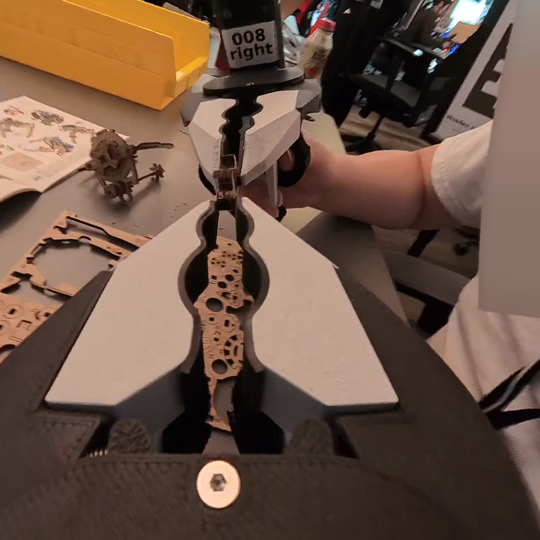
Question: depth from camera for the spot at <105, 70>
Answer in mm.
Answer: roughly 454 mm

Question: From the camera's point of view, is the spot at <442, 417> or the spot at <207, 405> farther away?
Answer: the spot at <207, 405>

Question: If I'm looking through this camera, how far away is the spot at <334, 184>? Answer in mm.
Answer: roughly 375 mm

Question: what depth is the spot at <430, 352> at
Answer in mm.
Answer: roughly 80 mm

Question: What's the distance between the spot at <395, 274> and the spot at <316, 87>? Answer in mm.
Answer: roughly 417 mm

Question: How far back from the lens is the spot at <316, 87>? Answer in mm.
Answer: roughly 222 mm

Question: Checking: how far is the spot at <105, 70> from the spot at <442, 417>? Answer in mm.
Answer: roughly 557 mm

